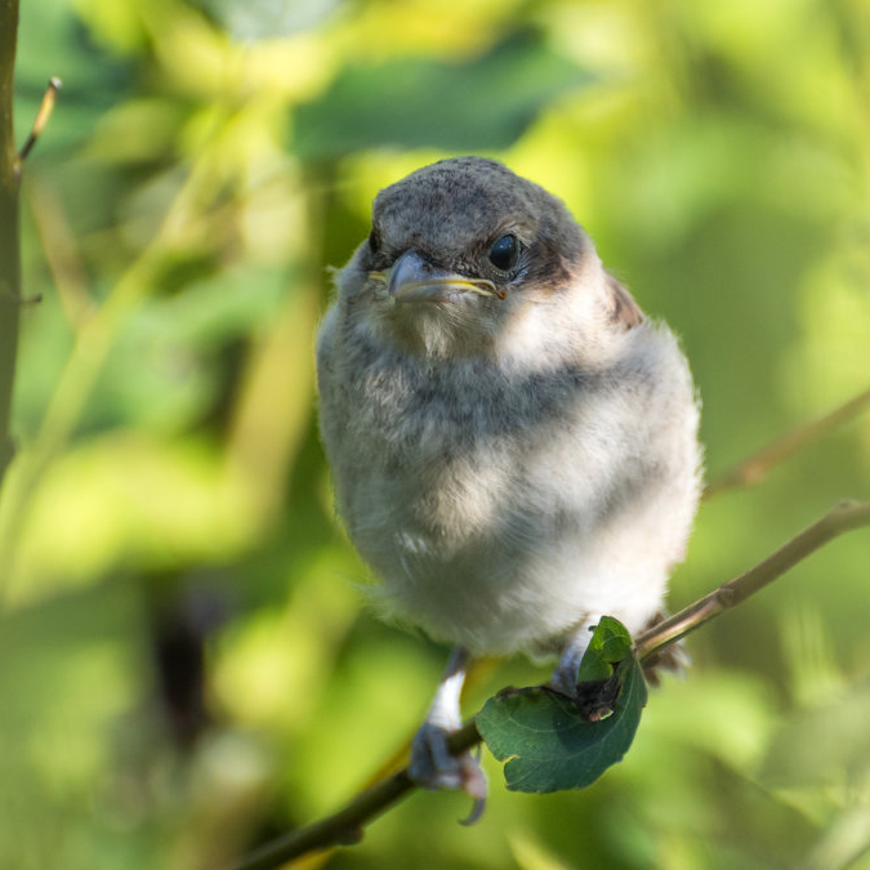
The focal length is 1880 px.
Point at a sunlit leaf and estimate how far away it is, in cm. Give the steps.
Pixel: (562, 726)
Edges: (503, 772), (639, 668)
Apparent size = √((639 − 503)² + (772 − 668)²) = 171 px
True size ≈ 2.5 cm
Depth = focal length × true size / apparent size = 1880 × 2.5 / 171 = 27.5 cm
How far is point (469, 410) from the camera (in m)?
0.36
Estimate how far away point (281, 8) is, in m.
0.36
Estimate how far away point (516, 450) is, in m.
0.35
